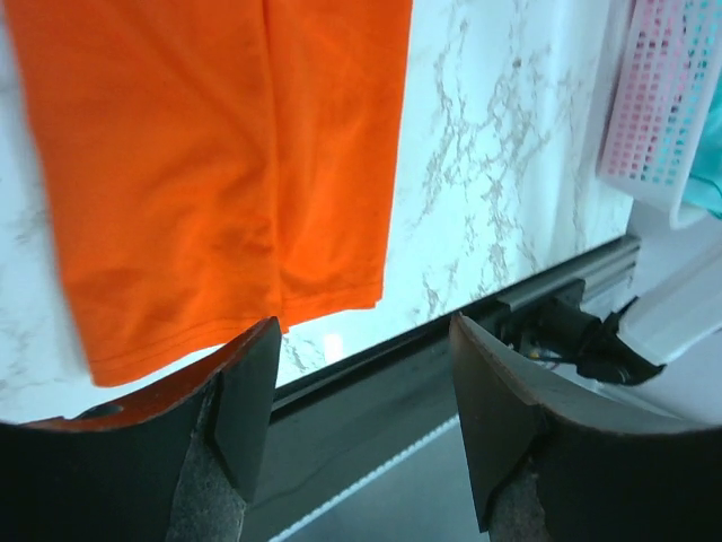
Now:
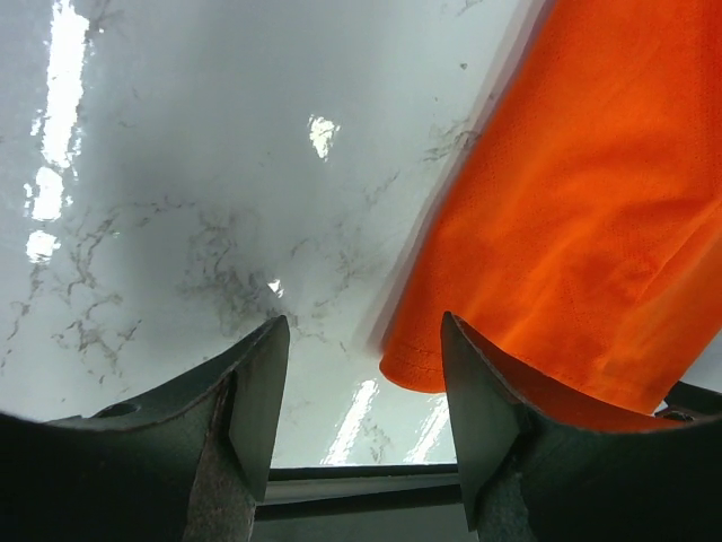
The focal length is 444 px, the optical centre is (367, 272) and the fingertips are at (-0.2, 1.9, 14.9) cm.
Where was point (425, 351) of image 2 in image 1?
[113, 358]
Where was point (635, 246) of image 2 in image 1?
[246, 213]
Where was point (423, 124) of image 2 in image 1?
out of view
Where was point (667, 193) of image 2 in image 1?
[237, 172]
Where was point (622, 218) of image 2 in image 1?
[223, 200]
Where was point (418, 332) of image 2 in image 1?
[99, 350]
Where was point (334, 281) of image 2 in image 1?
[10, 347]
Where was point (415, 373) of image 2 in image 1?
[118, 373]
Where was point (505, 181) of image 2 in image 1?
[95, 227]
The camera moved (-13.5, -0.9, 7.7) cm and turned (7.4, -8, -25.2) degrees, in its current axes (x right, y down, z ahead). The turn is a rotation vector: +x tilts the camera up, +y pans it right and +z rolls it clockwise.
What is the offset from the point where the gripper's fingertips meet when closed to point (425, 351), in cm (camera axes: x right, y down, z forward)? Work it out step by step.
In image 1: (113, 358)
Lens distortion: small
Without the rotation = (113, 358) rotated by (-7.4, 8, 25.2) degrees = (161, 310)
Shift in x = 161 − 425 = -264 px
Pixels from centre = 161 − 367 = -206 px
Depth = (focal length × move right − pixels from centre × move ahead) ÷ shift = (444 × (-13.5) − (-206) × 7.7) ÷ (-264) = (-5994 − (-1586.2)) ÷ (-264) = -4407.8 ÷ (-264) = 16.7 cm
Right of the camera = (x − centre x) × depth ÷ focal length = (425 − 367) × 16.7 ÷ 444 = 2.2 cm
Down from the camera = (y − centre y) × depth ÷ focal length = (351 − 272) × 16.7 ÷ 444 = 3.0 cm
From the fingertips = (right, down, depth) − fingertips = (2.2, 3.0, 16.7) − (-0.2, 1.9, 14.9) = (2.4, 1.1, 1.8) cm
Between the fingers? no
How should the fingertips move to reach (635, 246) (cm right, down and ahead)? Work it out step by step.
In image 1: (246, 213)
Lens distortion: small
Without the rotation = (246, 213) rotated by (-7.4, 8, 25.2) degrees = (333, 239)
Shift in x = 333 − 635 = -302 px
Pixels from centre = 333 − 367 = -34 px
Depth = (focal length × move right − pixels from centre × move ahead) ÷ shift = (444 × (-13.5) − (-34) × 7.7) ÷ (-302) = (-5994 − (-261.8)) ÷ (-302) = -5732.2 ÷ (-302) = 19.0 cm
Right of the camera = (x − centre x) × depth ÷ focal length = (635 − 367) × 19.0 ÷ 444 = 11.5 cm
Down from the camera = (y − centre y) × depth ÷ focal length = (246 − 272) × 19.0 ÷ 444 = -1.1 cm
From the fingertips = (right, down, depth) − fingertips = (11.5, -1.1, 19.0) − (-0.2, 1.9, 14.9) = (11.7, -3.0, 4.1) cm
Between the fingers? no
